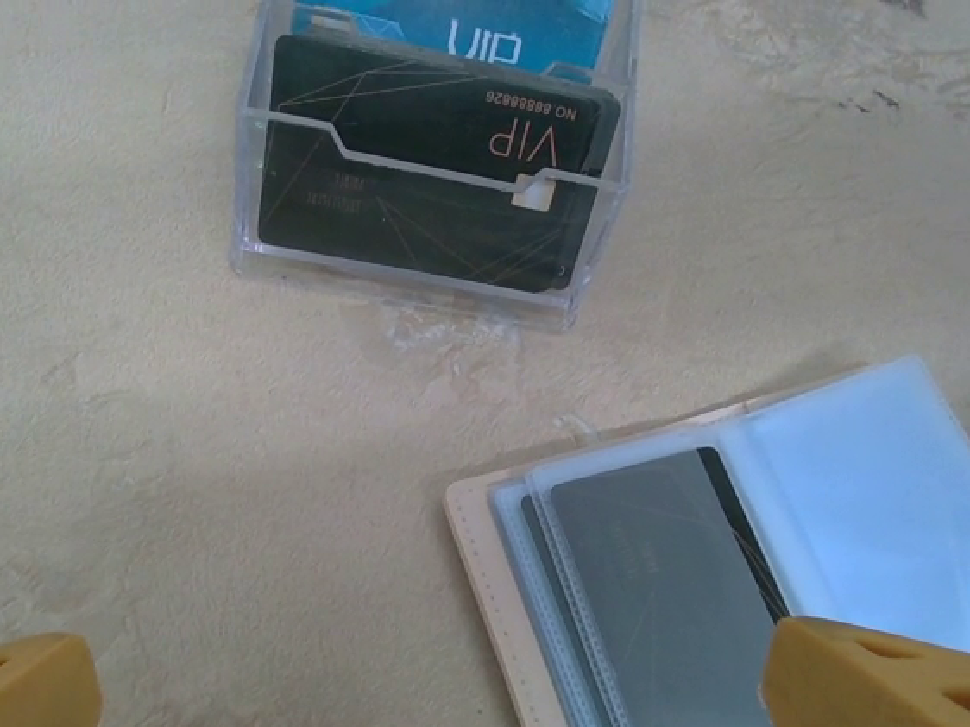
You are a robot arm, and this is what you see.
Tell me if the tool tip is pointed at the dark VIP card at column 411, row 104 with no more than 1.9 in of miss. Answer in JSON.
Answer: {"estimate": false}
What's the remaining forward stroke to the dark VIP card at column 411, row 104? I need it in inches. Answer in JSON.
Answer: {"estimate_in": 4.9}
